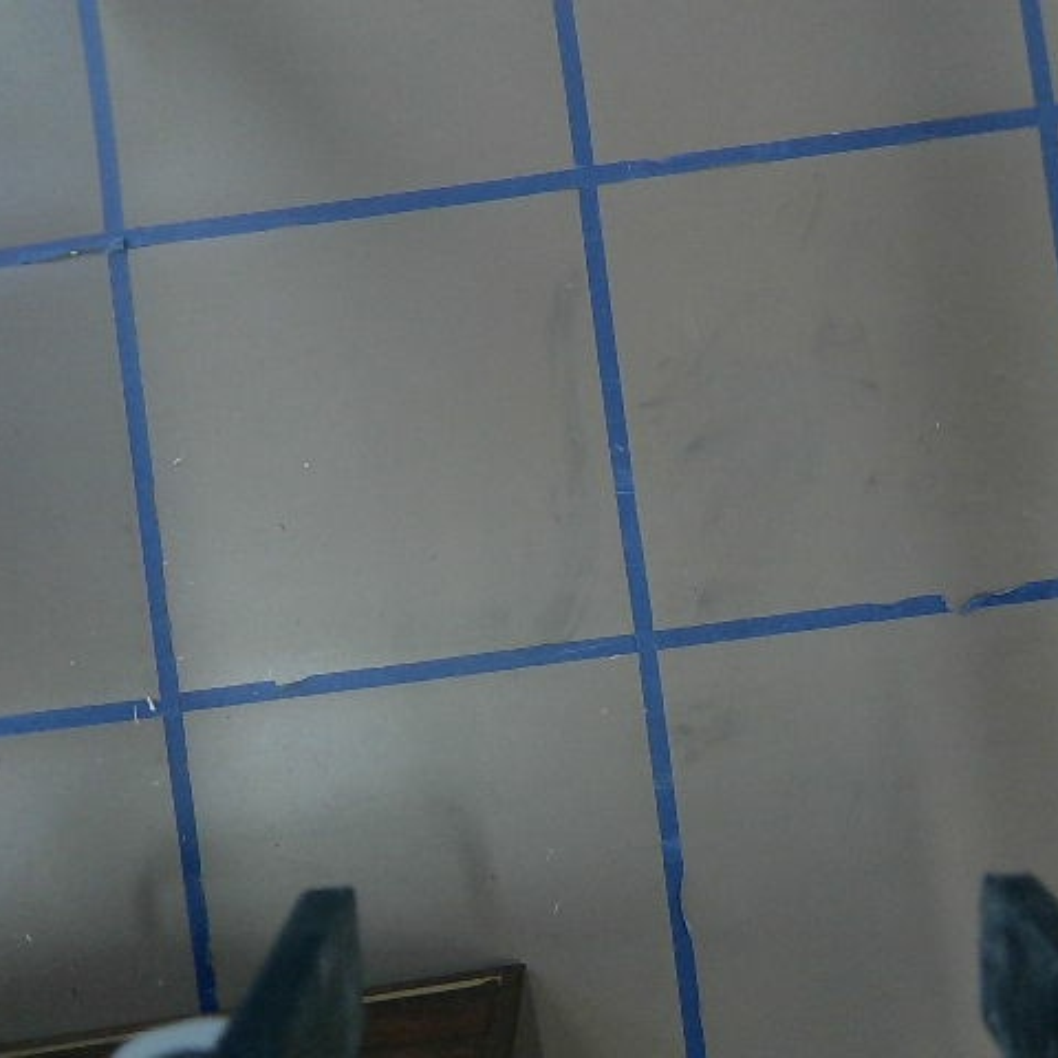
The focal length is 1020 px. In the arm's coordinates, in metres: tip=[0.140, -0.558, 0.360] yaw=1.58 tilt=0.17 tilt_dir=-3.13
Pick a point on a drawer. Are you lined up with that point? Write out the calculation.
Drawer: at (430, 1003)
Where the gripper would land: (619, 690)
Gap right in the picture ≈ -0.096 m
Gap up in the picture ≈ -0.148 m
Picture right, in the arm's axes = (cos(yaw), sin(yaw)) = (cos(1.58), sin(1.58)) = (-0.009, 1.000)
Picture up, in the arm's axes = (-sin(yaw), cos(yaw)) = (-1.000, -0.009)
Move = gap right · picture right + gap up · picture up = -0.096 · (-0.009, 1.000) + (-0.148) · (-1.000, -0.009) = (0.149, -0.095) m
New position = tip + move = (0.140, -0.558) + (0.149, -0.095) = (0.289, -0.653) m
Distance to move = √(0.149² + (-0.095)²) = 0.177 m
Lined up (within 0.02 m)? 0.177 ≥ 0.02, so no
